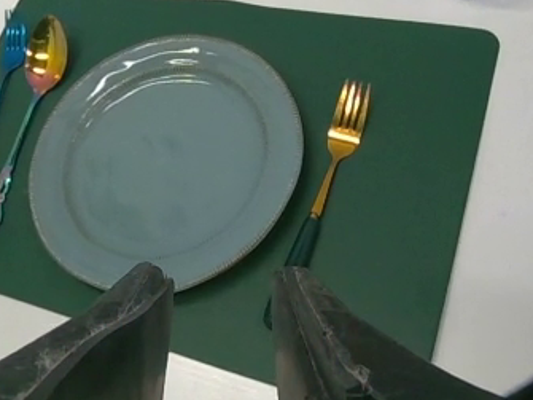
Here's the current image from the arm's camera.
<question>Hey, is the plate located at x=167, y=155 within 0.86 m of your fingertips right now? True or false?</question>
<answer>true</answer>
<question>tool tip to the dark green placemat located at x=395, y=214, distance please</question>
<answer>It measures 0.310 m.</answer>
<question>what sideways move puts the gripper in line with the gold fork?</question>
<answer>0.088 m right, more or less.</answer>
